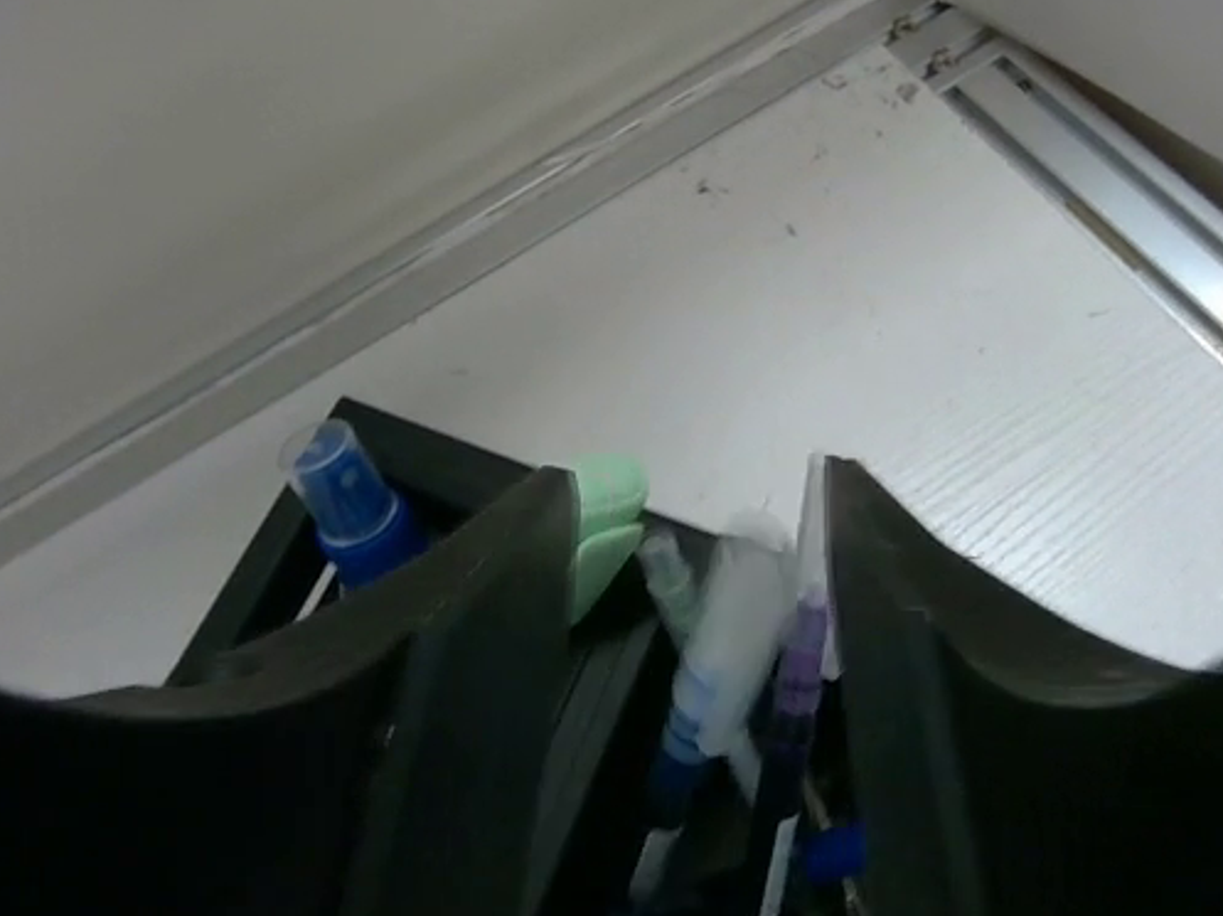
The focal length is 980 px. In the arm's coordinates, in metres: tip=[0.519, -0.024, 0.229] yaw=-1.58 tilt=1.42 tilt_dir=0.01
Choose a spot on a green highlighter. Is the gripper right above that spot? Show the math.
Green highlighter: pixel (611, 483)
Where the gripper would land: (814, 731)
Offset right in the image: about -0.022 m
Offset up in the image: about 0.015 m
Image right, in the arm's axes = (cos(yaw), sin(yaw)) = (cos(-1.58), sin(-1.58)) = (-0.009, -1.000)
Image up, in the arm's axes = (-sin(yaw), cos(yaw)) = (1.000, -0.009)
Move = offset right * image right + offset up * image up = -0.022 * (-0.009, -1.000) + 0.015 * (1.000, -0.009) = (0.015, 0.022) m
Target = tip + move = (0.519, -0.024) + (0.015, 0.022) = (0.534, -0.002) m
Distance to move = sqrt(0.015^2 + 0.022^2) = 0.027 m
Lined up (within 0.02 m)? 0.027 >= 0.02, so no
